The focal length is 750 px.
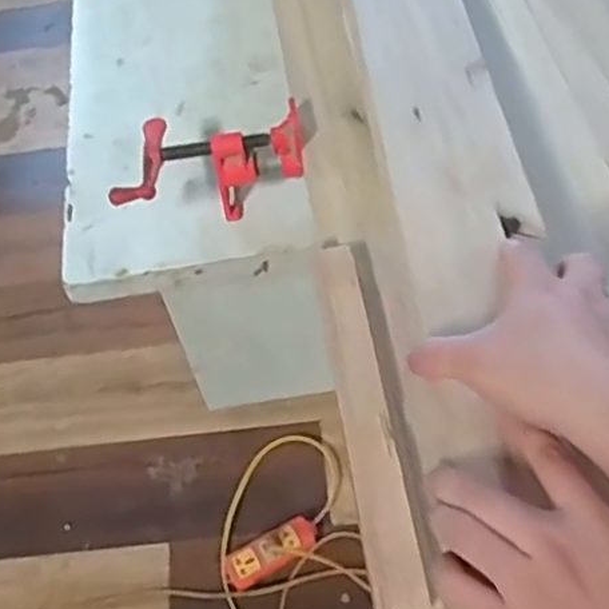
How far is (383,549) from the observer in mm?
485

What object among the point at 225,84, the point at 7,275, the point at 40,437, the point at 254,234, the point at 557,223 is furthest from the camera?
the point at 7,275

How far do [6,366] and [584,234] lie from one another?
1246 millimetres

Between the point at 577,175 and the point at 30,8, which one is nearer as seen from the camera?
the point at 577,175

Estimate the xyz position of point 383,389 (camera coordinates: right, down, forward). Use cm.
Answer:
(5.6, 6.0, 53.7)

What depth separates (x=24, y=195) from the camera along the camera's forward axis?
177.0cm

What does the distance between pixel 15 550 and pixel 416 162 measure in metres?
1.140

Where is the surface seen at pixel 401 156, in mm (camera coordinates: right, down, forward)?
(66, -101, 511)

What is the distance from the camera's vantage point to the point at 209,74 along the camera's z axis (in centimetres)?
86.1

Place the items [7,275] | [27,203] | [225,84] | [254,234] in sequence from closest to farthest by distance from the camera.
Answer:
1. [254,234]
2. [225,84]
3. [7,275]
4. [27,203]

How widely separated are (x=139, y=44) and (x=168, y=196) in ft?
0.811

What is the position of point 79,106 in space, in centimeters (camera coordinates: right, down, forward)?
(-26.1, -23.0, 84.8)

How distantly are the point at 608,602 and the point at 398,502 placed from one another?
7.32 inches

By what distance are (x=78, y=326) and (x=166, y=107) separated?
0.811m

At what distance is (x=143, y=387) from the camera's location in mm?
1470

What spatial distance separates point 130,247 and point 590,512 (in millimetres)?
528

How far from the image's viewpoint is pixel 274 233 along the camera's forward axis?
0.740m

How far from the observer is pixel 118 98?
0.846 meters

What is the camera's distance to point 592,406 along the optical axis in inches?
13.29

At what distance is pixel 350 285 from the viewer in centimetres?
57.3

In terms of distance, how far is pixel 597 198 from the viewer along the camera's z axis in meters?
0.641

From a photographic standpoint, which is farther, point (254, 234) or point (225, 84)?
point (225, 84)
